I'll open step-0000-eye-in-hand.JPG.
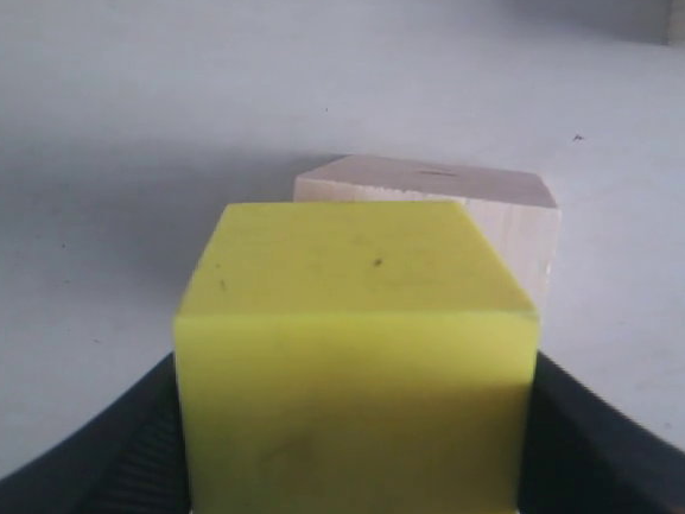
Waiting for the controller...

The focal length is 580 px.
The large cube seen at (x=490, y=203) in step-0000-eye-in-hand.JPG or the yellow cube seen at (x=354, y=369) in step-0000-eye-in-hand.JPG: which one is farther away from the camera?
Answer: From the camera's viewpoint, the farther of the large cube seen at (x=490, y=203) in step-0000-eye-in-hand.JPG and the yellow cube seen at (x=354, y=369) in step-0000-eye-in-hand.JPG is the large cube.
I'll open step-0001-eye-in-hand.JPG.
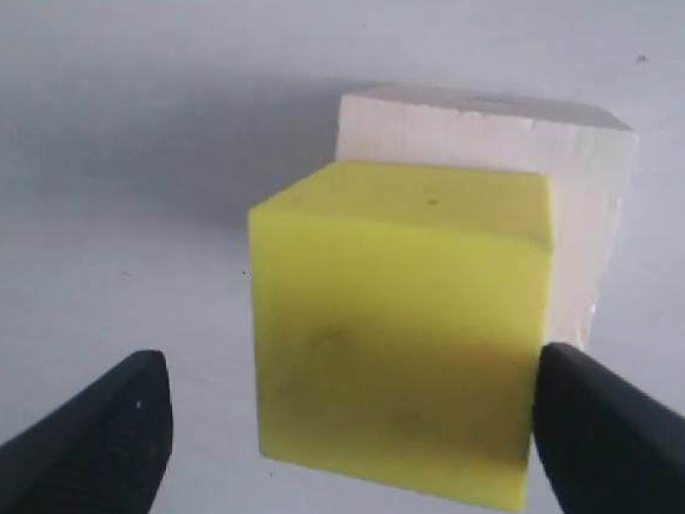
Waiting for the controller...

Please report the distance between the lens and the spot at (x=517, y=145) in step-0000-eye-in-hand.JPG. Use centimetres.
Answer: The spot at (x=517, y=145) in step-0000-eye-in-hand.JPG sits 24.0 cm from the camera.
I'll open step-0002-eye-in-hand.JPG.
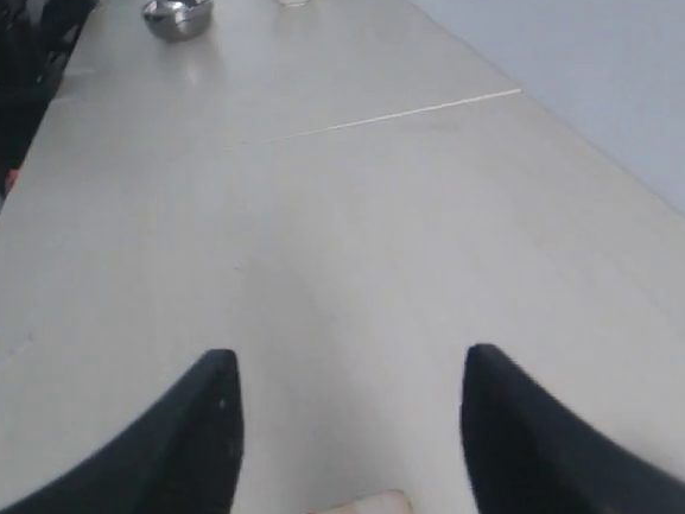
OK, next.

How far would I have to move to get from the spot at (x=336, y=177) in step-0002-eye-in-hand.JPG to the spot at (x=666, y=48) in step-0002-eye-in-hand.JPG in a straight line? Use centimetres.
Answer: The distance from the spot at (x=336, y=177) in step-0002-eye-in-hand.JPG to the spot at (x=666, y=48) in step-0002-eye-in-hand.JPG is 36.3 cm.
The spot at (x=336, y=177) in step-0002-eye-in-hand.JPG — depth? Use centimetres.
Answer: The z-distance from the camera to the spot at (x=336, y=177) in step-0002-eye-in-hand.JPG is 69.9 cm.
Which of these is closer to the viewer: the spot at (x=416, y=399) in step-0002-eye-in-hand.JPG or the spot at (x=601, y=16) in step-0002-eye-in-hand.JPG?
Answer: Between the spot at (x=416, y=399) in step-0002-eye-in-hand.JPG and the spot at (x=601, y=16) in step-0002-eye-in-hand.JPG, the one that comes first in depth is the spot at (x=416, y=399) in step-0002-eye-in-hand.JPG.
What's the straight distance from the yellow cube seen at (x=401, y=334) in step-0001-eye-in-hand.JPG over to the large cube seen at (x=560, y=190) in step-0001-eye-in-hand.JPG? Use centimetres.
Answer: The 3D distance between the yellow cube seen at (x=401, y=334) in step-0001-eye-in-hand.JPG and the large cube seen at (x=560, y=190) in step-0001-eye-in-hand.JPG comes to 7.0 cm.
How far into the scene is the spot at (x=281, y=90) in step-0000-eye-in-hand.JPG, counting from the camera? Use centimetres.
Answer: The spot at (x=281, y=90) in step-0000-eye-in-hand.JPG sits 25.8 cm from the camera.
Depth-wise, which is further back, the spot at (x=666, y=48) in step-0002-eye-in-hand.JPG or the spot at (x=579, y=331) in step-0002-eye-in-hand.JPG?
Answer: Of the spot at (x=666, y=48) in step-0002-eye-in-hand.JPG and the spot at (x=579, y=331) in step-0002-eye-in-hand.JPG, the more distant from the viewpoint is the spot at (x=666, y=48) in step-0002-eye-in-hand.JPG.
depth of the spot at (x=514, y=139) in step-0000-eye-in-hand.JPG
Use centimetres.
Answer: Looking through the camera, the spot at (x=514, y=139) in step-0000-eye-in-hand.JPG is about 23.9 cm away.
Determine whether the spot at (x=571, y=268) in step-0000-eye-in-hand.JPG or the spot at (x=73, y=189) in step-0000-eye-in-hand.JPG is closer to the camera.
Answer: Checking the spot at (x=571, y=268) in step-0000-eye-in-hand.JPG against the spot at (x=73, y=189) in step-0000-eye-in-hand.JPG, the one with less depth is the spot at (x=571, y=268) in step-0000-eye-in-hand.JPG.
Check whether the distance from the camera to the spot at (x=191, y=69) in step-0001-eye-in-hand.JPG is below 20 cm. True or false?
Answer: False
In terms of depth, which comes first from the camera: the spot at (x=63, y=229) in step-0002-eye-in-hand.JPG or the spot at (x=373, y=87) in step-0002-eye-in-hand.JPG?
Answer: When the spot at (x=63, y=229) in step-0002-eye-in-hand.JPG and the spot at (x=373, y=87) in step-0002-eye-in-hand.JPG are compared by distance to the camera, the closer is the spot at (x=63, y=229) in step-0002-eye-in-hand.JPG.
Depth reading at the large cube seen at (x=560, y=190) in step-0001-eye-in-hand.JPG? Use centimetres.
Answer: Relative to the camera, the large cube seen at (x=560, y=190) in step-0001-eye-in-hand.JPG sits at a depth of 15.9 cm.
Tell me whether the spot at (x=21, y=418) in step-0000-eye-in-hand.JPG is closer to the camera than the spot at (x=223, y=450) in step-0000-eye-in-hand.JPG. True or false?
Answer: False
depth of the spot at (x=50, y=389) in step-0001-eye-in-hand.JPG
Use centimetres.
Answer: From where the picture was taken, the spot at (x=50, y=389) in step-0001-eye-in-hand.JPG is about 36.4 cm away.
